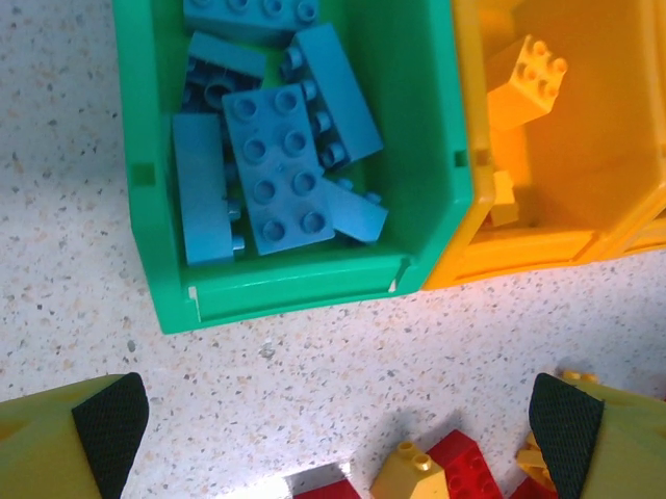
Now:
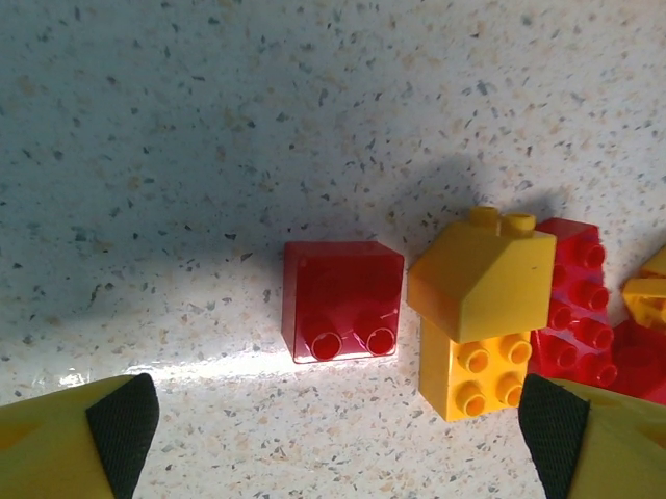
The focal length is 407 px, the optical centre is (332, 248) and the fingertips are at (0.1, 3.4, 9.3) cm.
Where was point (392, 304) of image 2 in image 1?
out of view
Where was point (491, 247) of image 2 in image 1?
[409, 483]
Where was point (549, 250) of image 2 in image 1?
[442, 478]
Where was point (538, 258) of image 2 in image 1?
[436, 485]
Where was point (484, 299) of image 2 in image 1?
out of view
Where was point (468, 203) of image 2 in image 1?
[398, 438]
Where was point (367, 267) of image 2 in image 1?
out of view
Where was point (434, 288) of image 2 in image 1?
out of view
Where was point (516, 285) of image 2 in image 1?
out of view
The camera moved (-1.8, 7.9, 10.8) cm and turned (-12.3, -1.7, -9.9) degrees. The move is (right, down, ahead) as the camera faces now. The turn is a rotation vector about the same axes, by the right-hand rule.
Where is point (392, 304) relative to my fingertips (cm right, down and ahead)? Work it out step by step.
Match in image 1: out of view, so can't triangulate
Depth by eye ≈ 11.8 cm
Right of the camera = (x − centre x) × depth / focal length = (392 − 332) × 11.8 / 407 = 1.7 cm
Down from the camera = (y − centre y) × depth / focal length = (304 − 248) × 11.8 / 407 = 1.6 cm
From the fingertips = (right, down, depth) − fingertips = (1.7, 1.6, 11.8) − (0.1, 3.4, 9.3) = (1.6, -1.8, 2.5) cm
Would the fingertips close on that exact spot? no
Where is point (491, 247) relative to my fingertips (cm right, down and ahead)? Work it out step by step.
Match in image 1: (409, 483)
Lens distortion: small
Corrected for the turn = (409, 483) rotated by (12.3, 1.7, 9.9) degrees = (383, 388)
Shift in y = 388 − 247 = 141 px
Pixels from centre = 388 − 248 = 140 px
Depth = (focal length × move down − pixels from centre × move ahead) / shift = (407 × 7.9 − 140 × 10.8) / 141 = (3215.3 − 1512) / 141 = 1703.3 / 141 = 12.1 cm
Right of the camera = (x − centre x) × depth / focal length = (491 − 332) × 12.1 / 407 = 4.7 cm
Down from the camera = (y − centre y) × depth / focal length = (247 − 248) × 12.1 / 407 = 0.0 cm
From the fingertips = (right, down, depth) − fingertips = (4.7, 0.0, 12.1) − (0.1, 3.4, 9.3) = (4.6, -3.4, 2.8) cm
Would the fingertips close on that exact spot? no
